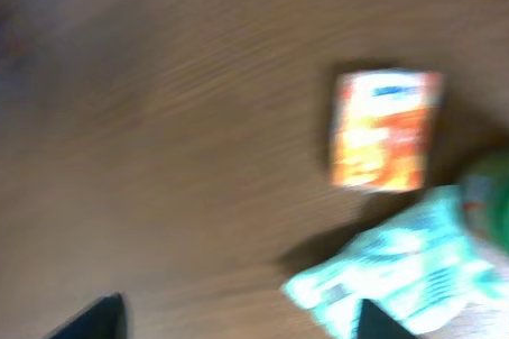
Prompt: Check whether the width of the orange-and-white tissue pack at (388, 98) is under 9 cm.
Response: yep

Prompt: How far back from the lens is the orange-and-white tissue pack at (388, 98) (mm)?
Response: 234 mm

